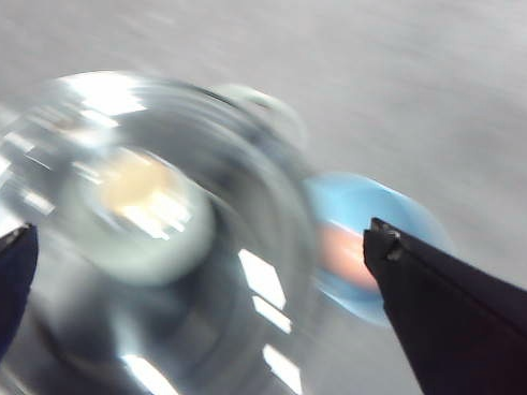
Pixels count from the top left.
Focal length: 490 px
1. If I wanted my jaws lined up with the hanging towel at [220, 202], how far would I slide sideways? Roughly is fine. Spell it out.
Not found.
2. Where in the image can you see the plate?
[367, 195]
